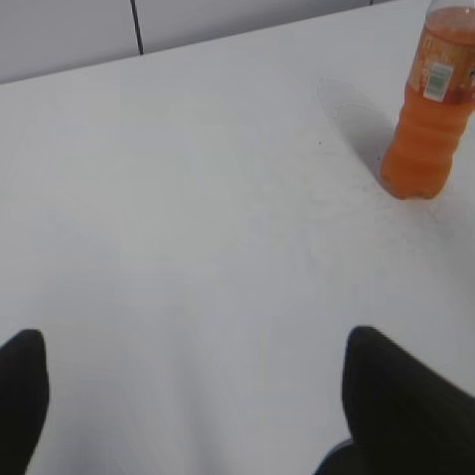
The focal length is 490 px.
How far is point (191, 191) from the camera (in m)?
0.508
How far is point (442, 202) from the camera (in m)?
0.466
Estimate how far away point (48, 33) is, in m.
0.673
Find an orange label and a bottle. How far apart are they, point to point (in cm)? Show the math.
Orange label: at (449, 73), depth ≈ 37.5 cm
Bottle: at (460, 40), depth ≈ 35.7 cm
Difference in the image plane ≈ 1.8 cm
Depth difference = 37.5 − 35.7 = 1.8 cm
Total distance = √(difference in the image plane² + depth difference²) = √(1.8² + 1.8²) = 2.5 cm
